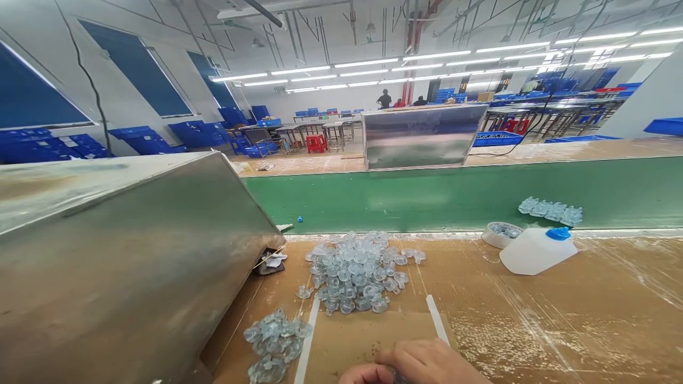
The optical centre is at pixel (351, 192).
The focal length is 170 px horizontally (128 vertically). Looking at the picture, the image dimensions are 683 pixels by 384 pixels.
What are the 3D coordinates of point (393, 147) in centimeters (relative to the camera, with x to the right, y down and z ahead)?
(24.0, -34.0, 94.5)

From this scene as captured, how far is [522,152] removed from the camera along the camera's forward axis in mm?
1057

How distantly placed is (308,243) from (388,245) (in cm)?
25.3

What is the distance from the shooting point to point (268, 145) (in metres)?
4.031

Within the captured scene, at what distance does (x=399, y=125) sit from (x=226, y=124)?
347.58 inches

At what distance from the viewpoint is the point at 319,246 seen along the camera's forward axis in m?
0.487

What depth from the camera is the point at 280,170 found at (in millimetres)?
1160

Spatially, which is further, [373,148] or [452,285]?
[373,148]

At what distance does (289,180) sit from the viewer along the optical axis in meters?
1.061

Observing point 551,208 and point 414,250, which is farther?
point 551,208

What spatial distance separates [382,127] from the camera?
84.1cm

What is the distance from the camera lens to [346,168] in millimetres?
1092

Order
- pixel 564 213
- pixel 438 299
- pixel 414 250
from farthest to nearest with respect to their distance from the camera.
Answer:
pixel 564 213 > pixel 414 250 > pixel 438 299

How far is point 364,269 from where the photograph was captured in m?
0.397

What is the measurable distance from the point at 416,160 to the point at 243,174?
3.958 ft

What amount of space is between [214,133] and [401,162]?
8.185m

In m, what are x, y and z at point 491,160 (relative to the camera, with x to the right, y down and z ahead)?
(0.924, -0.282, 1.096)

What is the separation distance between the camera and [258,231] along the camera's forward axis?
42.5 cm

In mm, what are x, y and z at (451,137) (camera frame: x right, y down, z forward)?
(534, -390, 885)

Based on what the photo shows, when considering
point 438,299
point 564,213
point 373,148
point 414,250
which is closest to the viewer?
point 438,299

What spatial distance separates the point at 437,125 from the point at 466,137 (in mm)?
199

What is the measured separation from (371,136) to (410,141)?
8.45 inches
